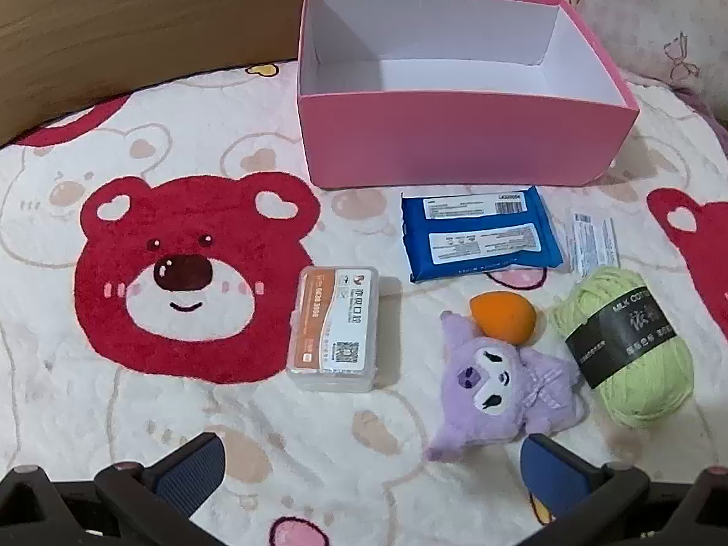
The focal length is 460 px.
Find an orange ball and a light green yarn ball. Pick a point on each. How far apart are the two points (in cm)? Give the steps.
Orange ball: at (506, 318), depth: about 32.8 cm
Light green yarn ball: at (654, 385), depth: about 26.8 cm
Offset across the image: about 10.3 cm
Depth offset = 32.8 - 26.8 = 6.0 cm
Distance = sqrt(offset across the image^2 + depth offset^2) = sqrt(10.3^2 + 6.0^2) = 11.9 cm
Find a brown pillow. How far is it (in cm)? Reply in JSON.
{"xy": [41, 33], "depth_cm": 36.1}
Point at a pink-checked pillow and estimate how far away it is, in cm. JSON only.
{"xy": [702, 19], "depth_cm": 38.5}
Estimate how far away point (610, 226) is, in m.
0.377
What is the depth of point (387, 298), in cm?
36.8
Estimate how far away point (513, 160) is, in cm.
38.1
